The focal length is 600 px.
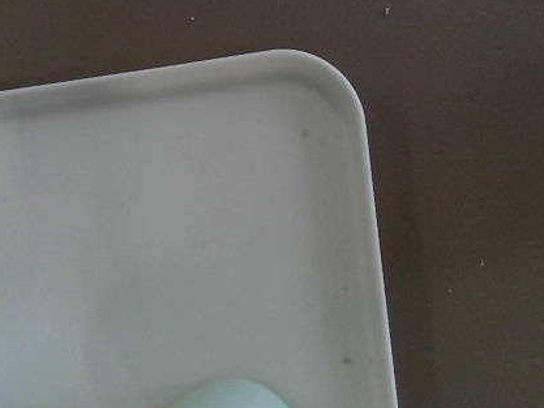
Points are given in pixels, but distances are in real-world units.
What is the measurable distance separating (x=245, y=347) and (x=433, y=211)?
0.098 meters

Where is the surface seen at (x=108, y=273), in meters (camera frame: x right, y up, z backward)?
(-0.074, -0.031, -0.273)

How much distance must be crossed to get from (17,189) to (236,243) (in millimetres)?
108

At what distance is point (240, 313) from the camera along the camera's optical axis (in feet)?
0.867

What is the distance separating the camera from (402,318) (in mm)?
255

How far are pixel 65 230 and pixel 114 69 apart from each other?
0.077 metres

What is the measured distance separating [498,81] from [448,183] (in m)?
0.045

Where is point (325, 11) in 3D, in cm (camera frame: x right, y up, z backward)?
(2.3, 8.2, -25.4)

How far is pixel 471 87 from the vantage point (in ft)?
0.809

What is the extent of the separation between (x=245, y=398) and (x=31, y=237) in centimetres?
12.2

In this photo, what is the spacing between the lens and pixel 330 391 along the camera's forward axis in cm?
26.0

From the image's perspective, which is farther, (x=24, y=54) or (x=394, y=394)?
(x=24, y=54)

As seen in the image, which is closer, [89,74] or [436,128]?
[436,128]

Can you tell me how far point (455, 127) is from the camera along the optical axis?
0.248 meters

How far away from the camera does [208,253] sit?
265 millimetres

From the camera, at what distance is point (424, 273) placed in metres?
0.253

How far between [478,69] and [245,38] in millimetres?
97

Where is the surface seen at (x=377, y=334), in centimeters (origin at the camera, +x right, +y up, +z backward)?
(4.3, -5.3, -25.5)

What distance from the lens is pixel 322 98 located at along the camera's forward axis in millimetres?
253

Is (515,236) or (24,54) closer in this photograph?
(515,236)

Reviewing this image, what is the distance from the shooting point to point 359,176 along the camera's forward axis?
253mm
